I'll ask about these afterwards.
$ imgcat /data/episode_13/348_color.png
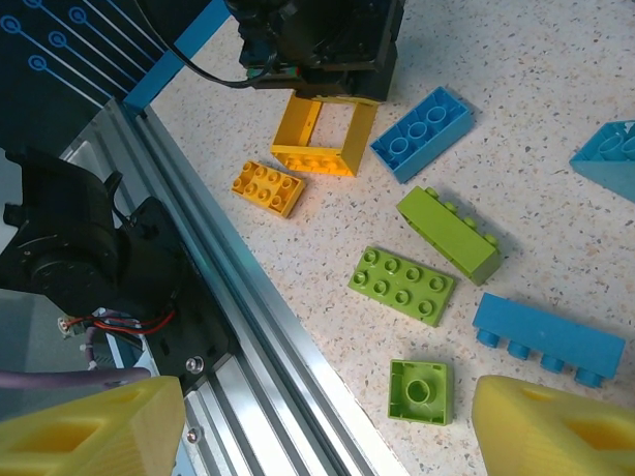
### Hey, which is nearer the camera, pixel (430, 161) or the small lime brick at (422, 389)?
The small lime brick at (422, 389).

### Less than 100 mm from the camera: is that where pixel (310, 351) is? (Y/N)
N.

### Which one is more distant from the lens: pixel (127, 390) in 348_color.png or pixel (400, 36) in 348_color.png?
Pixel (400, 36) in 348_color.png.

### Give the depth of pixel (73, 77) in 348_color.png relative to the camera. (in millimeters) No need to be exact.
503 mm.

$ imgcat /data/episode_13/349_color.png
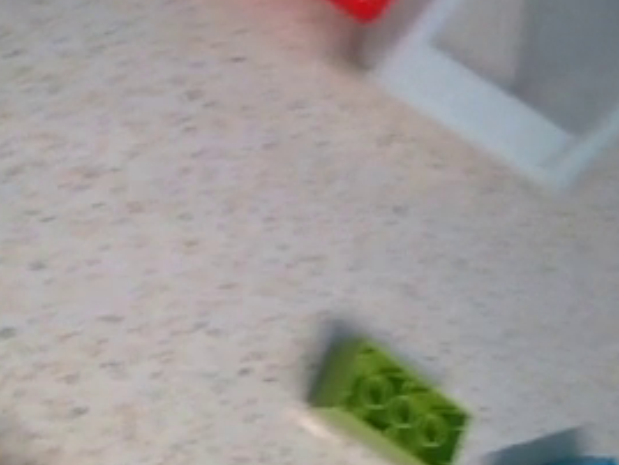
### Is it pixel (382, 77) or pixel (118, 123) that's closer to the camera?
Pixel (118, 123).

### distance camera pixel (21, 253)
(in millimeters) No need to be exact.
313 mm.

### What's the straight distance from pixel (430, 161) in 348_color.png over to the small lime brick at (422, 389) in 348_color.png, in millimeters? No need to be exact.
155 mm.

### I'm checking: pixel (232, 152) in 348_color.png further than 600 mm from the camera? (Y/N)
N.

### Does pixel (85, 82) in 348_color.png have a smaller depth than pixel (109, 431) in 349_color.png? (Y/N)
N.

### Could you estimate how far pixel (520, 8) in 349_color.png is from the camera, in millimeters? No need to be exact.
490 mm.

